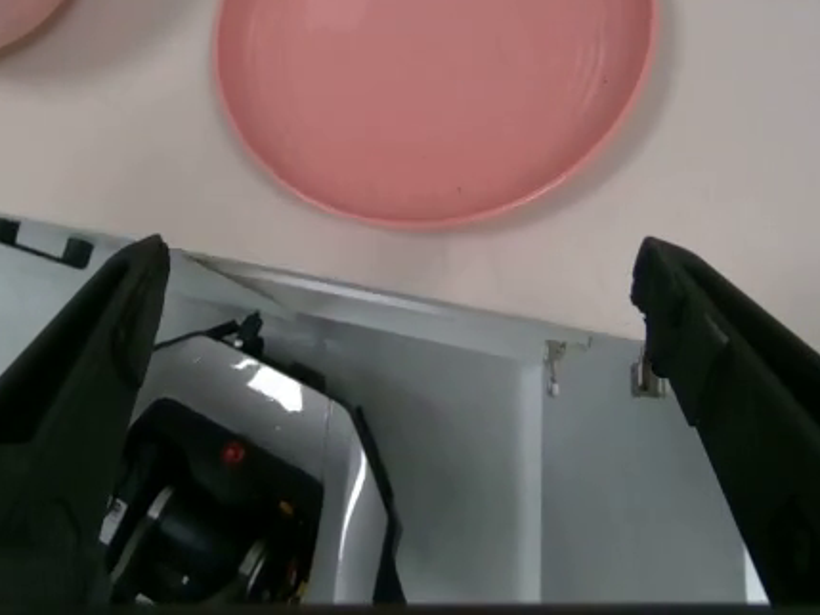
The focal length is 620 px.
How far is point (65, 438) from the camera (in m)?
0.080
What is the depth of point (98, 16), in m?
0.293
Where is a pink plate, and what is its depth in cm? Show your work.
Position in the image: (434, 50)
Opposite edges: (218, 77), (643, 77)
Apparent size = 643 - 218 = 425 px
True size ≈ 16.5 cm
Distance = focal length * true size / apparent size = 620 * 16.5 / 425 = 24.1 cm
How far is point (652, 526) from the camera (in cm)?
33.1
